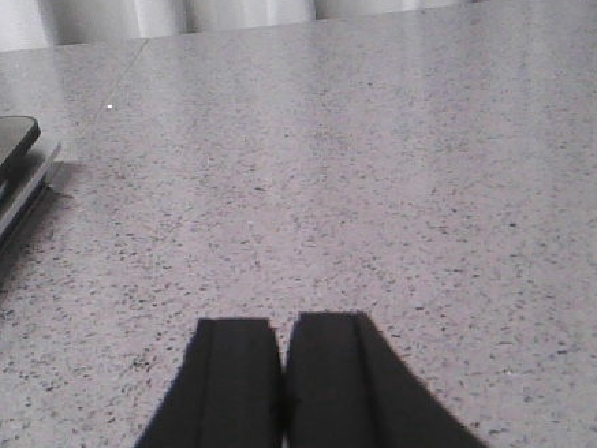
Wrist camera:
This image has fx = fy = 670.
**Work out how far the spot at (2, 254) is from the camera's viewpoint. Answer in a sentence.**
The camera is 31.7cm from the spot at (2, 254).

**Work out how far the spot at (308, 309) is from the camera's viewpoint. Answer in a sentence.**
The camera is 26.5cm from the spot at (308, 309).

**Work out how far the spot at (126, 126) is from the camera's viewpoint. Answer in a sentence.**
The camera is 45.6cm from the spot at (126, 126).

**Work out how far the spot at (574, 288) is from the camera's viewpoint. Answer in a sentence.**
The camera is 26.4cm from the spot at (574, 288).

